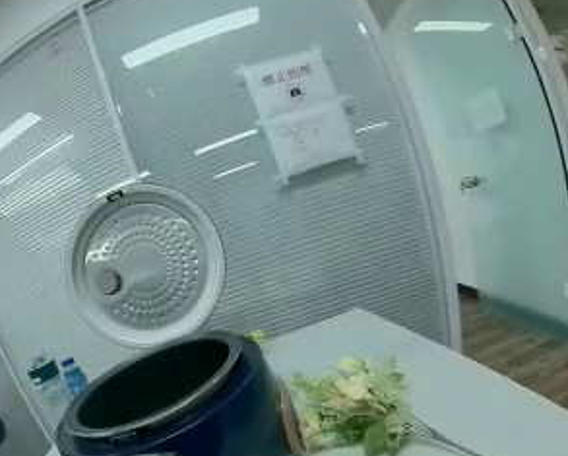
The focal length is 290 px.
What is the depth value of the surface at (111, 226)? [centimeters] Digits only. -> 42.7
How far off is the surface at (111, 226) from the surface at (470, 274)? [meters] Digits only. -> 2.654
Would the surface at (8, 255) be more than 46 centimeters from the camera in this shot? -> yes
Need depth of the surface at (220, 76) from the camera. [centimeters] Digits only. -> 111.8
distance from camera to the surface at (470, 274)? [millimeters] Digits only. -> 2318
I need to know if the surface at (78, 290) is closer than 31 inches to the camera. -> yes
